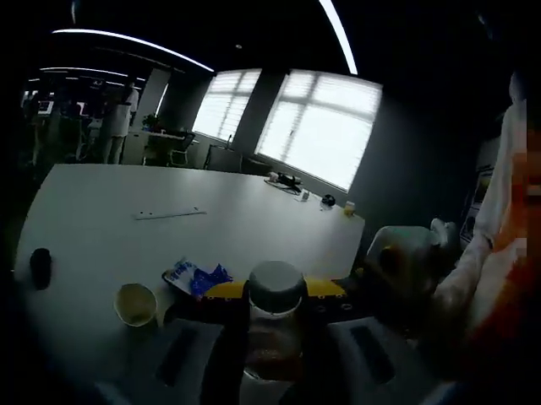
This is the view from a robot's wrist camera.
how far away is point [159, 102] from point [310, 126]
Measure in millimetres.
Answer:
Estimated: 4827 mm.
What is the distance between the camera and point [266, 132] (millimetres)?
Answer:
Approximately 3073 mm.
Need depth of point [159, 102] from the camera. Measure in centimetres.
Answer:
407.5 cm from the camera.
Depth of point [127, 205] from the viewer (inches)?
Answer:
About 18.0 in from the camera.
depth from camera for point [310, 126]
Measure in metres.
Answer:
2.635 m, roughly.
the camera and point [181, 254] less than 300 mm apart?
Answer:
no
